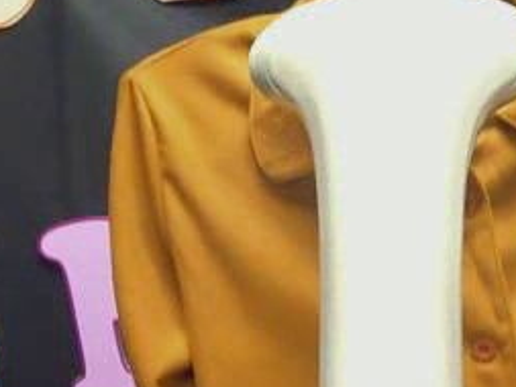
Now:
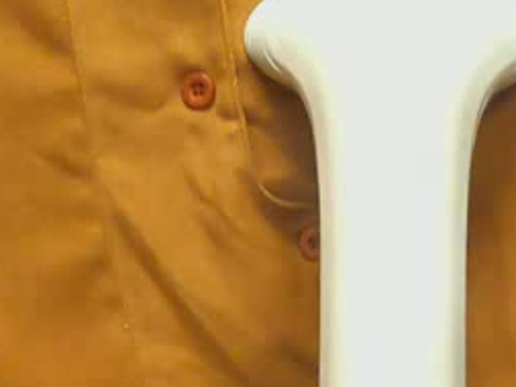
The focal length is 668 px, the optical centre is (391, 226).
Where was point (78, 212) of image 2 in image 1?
out of view
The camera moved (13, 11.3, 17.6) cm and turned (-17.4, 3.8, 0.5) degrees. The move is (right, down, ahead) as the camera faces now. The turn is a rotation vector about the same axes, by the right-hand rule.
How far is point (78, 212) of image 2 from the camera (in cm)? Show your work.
Match in image 1: out of view, so can't triangulate
Estimated depth ~ 26.4 cm
